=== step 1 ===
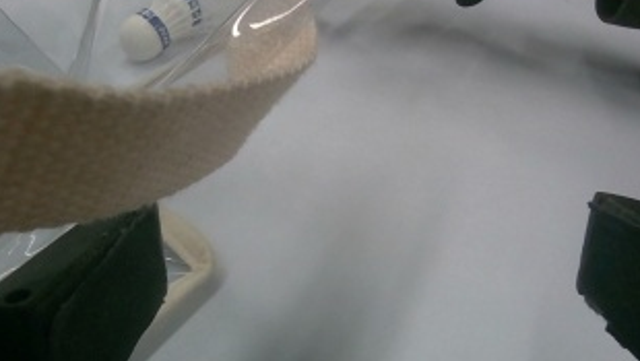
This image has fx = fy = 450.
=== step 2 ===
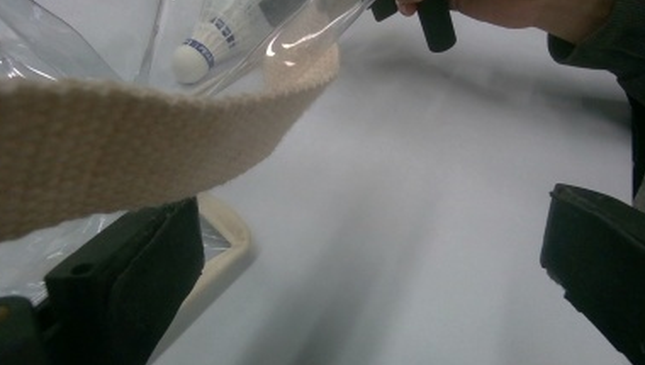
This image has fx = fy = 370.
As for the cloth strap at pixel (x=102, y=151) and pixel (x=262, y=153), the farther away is pixel (x=262, y=153).
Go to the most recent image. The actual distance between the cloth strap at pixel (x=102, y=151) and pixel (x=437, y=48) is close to 11.8 in.
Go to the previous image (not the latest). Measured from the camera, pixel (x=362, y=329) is 6.4 in away.
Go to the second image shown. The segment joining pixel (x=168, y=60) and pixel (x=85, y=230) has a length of 6.2 in.
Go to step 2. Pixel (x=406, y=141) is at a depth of 9.5 in.
